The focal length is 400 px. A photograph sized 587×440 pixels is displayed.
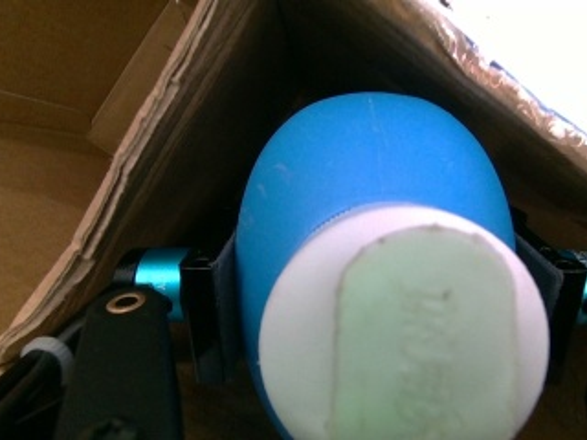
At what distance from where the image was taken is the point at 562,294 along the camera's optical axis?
7.4 centimetres

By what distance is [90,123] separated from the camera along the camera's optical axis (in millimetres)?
235

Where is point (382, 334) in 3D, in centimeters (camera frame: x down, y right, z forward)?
(1.7, 1.3, 5.7)

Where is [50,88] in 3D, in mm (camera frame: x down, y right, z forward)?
(-62, -114, 197)

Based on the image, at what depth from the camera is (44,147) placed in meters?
0.19

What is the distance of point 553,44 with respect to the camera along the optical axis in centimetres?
20.5

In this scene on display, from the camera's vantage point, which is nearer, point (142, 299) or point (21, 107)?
point (142, 299)

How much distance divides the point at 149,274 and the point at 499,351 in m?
0.07

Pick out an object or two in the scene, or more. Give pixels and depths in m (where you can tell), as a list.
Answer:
- white cap (404, 325): 0.057 m
- blue bottle (373, 220)

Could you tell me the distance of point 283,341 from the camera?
0.06 metres

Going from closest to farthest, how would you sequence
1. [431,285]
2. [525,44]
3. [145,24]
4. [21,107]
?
[431,285], [21,107], [525,44], [145,24]

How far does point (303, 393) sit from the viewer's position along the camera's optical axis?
6.0 centimetres

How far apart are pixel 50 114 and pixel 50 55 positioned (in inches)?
1.18

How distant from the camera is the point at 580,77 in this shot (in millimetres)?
206

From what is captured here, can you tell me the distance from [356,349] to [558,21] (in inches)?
9.28

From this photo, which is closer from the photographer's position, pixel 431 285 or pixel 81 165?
pixel 431 285

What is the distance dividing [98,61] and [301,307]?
8.18 inches

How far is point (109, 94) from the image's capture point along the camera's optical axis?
236 mm
